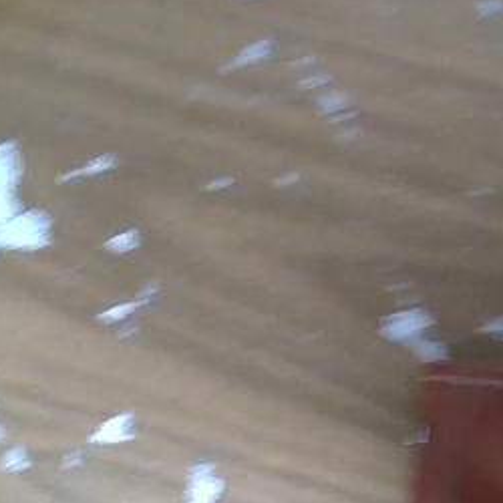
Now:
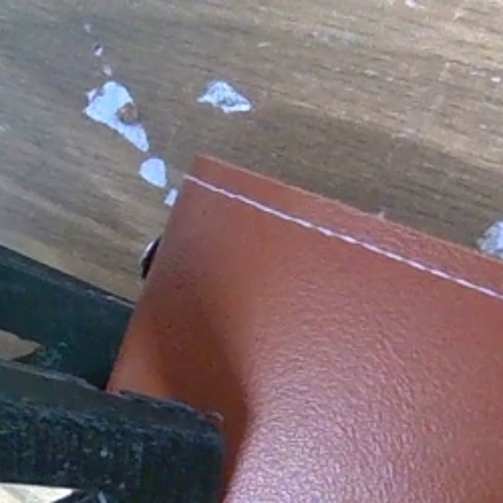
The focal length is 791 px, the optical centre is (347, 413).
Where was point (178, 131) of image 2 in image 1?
[466, 350]
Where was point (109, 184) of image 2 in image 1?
[406, 385]
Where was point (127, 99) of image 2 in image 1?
[423, 324]
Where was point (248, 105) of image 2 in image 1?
out of view
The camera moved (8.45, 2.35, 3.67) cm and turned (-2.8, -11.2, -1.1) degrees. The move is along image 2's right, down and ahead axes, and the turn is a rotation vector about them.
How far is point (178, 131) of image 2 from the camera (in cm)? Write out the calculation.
Match in image 1: (466, 350)
Lens distortion: small
Corrected for the turn = (466, 350) rotated by (2.8, 11.2, 1.1) degrees = (634, 311)
Parallax in x = 634 - 178 = 456 px
Pixels from centre = 634 - 347 = 287 px
Depth = (focal length * move right - pixels from centre * move ahead) / parallax = (791 * 8.45 - 287 * 3.67) / 456 = (6683.95 - 1053.29) / 456 = 5630.66 / 456 = 12.3 cm
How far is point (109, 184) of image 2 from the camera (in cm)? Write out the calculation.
Match in image 1: (406, 385)
Lens distortion: small
Corrected for the turn = (406, 385) rotated by (2.8, 11.2, 1.1) degrees = (567, 347)
Parallax in x = 567 - 109 = 458 px
Pixels from centre = 567 - 347 = 220 px
Depth = (focal length * move right - pixels from centre * move ahead) / parallax = (791 * 8.45 - 220 * 3.67) / 458 = (6683.95 - 807.4) / 458 = 5876.55 / 458 = 12.8 cm
